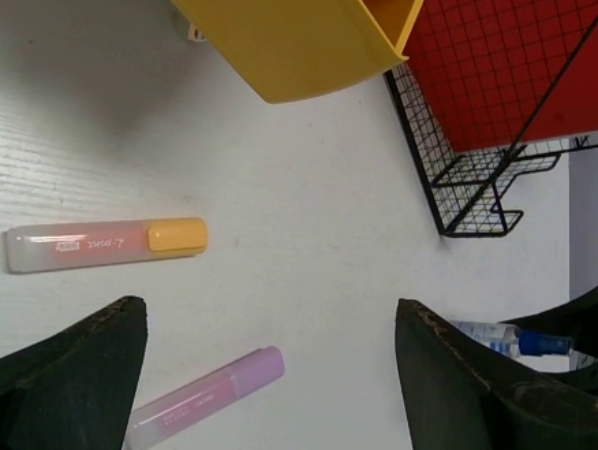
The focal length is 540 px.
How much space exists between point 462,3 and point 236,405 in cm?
36.8

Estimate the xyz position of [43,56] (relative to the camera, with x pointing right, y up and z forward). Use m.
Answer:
(-0.139, 0.091, 0.290)

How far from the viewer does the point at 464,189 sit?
0.604 m

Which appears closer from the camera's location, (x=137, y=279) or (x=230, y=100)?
(x=137, y=279)

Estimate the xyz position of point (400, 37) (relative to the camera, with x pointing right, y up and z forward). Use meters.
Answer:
(0.042, 0.078, 0.228)

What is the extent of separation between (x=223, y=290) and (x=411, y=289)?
227 millimetres

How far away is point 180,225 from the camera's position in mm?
329

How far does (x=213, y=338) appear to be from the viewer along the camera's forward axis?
1.169ft

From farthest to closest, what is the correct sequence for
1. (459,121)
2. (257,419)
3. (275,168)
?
(459,121), (275,168), (257,419)

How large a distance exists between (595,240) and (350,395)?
23.51 inches

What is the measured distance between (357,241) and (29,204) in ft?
0.891

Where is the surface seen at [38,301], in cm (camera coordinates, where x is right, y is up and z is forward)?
(-13.8, -4.1, 27.9)

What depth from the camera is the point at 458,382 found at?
9.1cm

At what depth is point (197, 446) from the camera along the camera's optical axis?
0.342m

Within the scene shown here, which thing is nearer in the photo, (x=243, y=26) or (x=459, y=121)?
(x=243, y=26)

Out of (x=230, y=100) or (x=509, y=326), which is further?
(x=509, y=326)

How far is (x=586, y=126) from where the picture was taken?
1.620 feet

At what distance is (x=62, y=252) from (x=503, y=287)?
21.38 inches

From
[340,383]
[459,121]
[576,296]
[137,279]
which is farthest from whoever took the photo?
[576,296]

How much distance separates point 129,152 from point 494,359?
272 millimetres

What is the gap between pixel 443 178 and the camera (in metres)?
0.570

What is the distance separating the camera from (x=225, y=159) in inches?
14.72

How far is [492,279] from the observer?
64.5 cm
